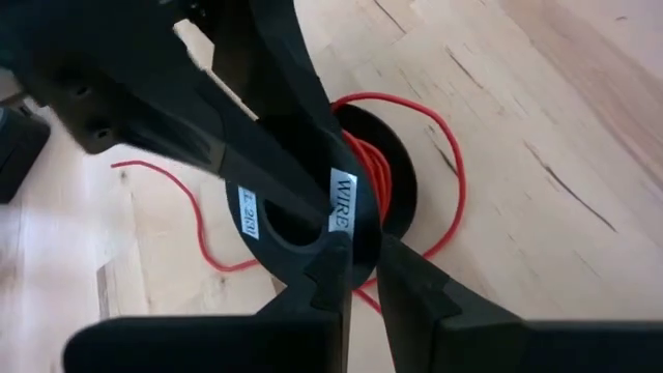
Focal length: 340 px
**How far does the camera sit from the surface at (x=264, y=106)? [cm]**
12.2

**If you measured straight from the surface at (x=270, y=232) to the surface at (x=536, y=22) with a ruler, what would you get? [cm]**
14.4

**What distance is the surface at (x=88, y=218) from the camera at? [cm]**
25.6

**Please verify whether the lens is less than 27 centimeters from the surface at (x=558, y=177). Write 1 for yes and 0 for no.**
1

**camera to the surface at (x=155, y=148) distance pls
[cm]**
11.5

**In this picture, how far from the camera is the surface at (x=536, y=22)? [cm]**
14.5

